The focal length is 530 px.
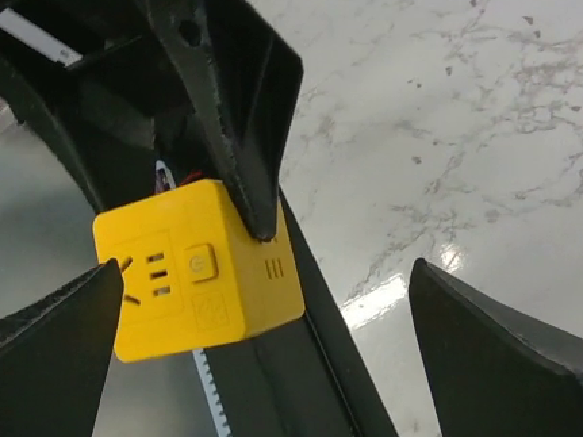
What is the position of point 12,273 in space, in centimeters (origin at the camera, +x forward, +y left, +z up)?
(71.1, 38.3, -7.6)

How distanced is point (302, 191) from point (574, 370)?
0.504 meters

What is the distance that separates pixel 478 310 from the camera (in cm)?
10.7

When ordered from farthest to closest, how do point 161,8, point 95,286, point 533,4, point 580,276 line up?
point 533,4 > point 580,276 > point 161,8 > point 95,286

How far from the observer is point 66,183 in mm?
722

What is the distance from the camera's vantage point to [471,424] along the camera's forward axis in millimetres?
107

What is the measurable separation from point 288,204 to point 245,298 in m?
0.395

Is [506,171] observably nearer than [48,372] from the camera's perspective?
No

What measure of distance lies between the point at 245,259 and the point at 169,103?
99 millimetres

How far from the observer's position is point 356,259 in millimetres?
531

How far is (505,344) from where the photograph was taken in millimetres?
91

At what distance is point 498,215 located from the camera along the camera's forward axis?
0.491 m

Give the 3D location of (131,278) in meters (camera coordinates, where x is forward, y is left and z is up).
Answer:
(0.201, 0.061, -0.023)

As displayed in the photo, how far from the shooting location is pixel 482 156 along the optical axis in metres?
0.514

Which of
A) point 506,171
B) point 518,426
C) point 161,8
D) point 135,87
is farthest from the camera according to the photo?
point 506,171

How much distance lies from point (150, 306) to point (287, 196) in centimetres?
39.4

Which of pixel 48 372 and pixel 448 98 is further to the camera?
pixel 448 98

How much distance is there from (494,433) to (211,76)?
137mm

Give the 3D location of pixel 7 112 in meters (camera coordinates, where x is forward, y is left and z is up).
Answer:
(0.831, 0.461, 0.171)

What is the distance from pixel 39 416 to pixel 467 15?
58.5cm

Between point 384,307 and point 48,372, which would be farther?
point 384,307

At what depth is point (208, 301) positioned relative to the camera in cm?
18.8

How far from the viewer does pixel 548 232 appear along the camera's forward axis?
1.544 ft
